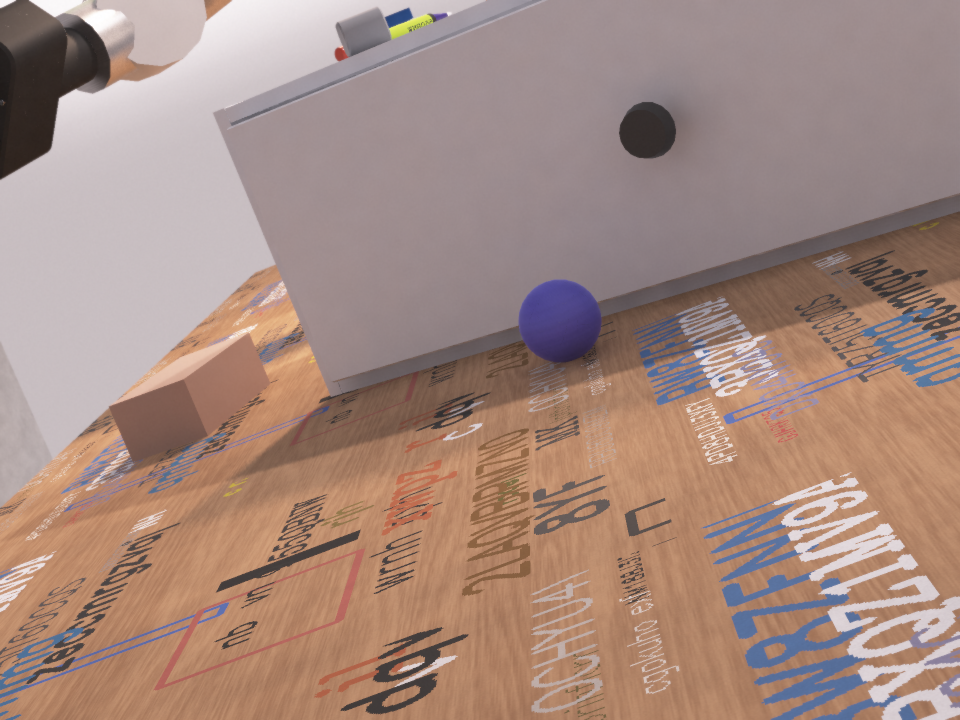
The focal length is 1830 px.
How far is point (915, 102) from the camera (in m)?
0.85
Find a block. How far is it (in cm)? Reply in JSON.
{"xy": [190, 397], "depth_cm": 109.4}
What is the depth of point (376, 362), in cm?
102.5
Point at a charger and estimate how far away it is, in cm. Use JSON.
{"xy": [368, 29], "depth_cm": 99.5}
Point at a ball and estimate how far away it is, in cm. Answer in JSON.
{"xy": [559, 320], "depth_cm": 85.9}
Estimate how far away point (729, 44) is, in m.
0.88
